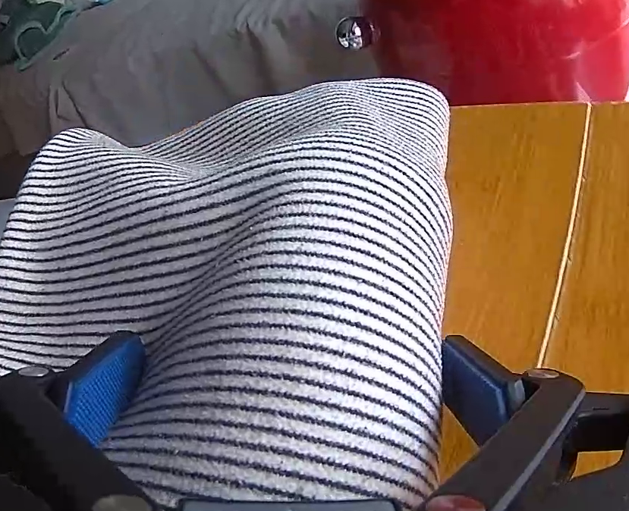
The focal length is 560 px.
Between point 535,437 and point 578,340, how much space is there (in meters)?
0.097

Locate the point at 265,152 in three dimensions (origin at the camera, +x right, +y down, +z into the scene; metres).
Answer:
(-0.012, -0.026, 0.142)

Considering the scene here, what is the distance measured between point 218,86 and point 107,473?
96.9 cm

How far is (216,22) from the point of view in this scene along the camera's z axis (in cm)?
91.1

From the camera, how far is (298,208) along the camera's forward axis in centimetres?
12.3

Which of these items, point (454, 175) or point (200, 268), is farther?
point (454, 175)

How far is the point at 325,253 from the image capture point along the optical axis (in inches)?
4.54

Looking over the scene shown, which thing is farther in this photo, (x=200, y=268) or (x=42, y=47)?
(x=42, y=47)

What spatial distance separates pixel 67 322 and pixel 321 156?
0.270ft

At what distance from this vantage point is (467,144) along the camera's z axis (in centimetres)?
24.5

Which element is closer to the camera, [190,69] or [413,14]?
[413,14]

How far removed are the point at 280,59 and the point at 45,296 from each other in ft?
2.561

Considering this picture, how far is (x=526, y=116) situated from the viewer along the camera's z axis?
0.796 ft

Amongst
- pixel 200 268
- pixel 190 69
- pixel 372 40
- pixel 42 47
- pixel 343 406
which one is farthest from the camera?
pixel 42 47

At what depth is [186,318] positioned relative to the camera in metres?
0.125

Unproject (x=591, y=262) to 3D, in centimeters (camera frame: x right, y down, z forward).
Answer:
(9.3, 0.4, 17.4)

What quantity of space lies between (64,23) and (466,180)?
5.674ft

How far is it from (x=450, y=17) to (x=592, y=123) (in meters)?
0.208

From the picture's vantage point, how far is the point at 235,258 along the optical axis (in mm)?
123

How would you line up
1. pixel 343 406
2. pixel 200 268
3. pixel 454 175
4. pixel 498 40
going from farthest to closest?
pixel 498 40 > pixel 454 175 > pixel 200 268 > pixel 343 406

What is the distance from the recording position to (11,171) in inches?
60.64

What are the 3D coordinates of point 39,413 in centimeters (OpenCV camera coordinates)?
(-4.1, 2.5, 7.7)

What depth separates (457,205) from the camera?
0.221m
